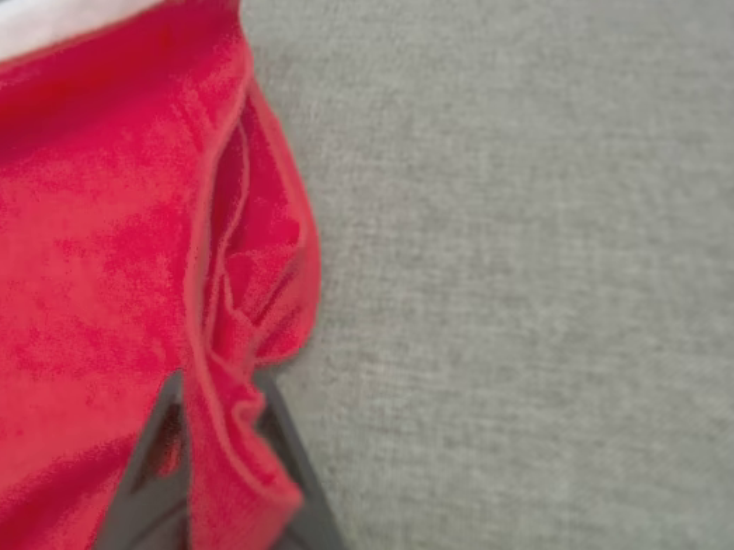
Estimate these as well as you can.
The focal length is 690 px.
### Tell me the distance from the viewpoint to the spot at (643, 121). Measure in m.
Roughly 0.146 m.

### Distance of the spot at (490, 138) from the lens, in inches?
Roughly 5.6 in.

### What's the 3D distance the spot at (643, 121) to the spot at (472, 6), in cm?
Roughly 5.3 cm.

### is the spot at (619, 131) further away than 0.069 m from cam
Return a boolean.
True

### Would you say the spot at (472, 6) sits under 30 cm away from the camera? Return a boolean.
True

